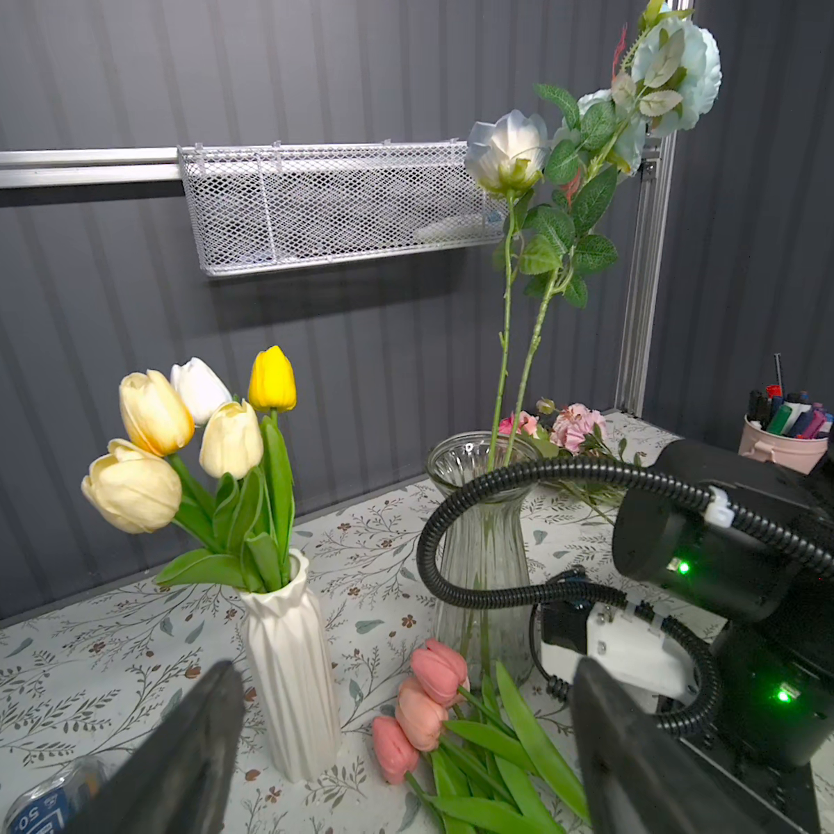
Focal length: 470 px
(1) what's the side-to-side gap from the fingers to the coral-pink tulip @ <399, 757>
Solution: About 2 mm left.
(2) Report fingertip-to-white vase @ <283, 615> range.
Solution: It measures 262 mm.
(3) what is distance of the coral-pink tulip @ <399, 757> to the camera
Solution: Maybe 364 mm.
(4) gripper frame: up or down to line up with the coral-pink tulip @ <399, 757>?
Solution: It's down in the gripper's frame.
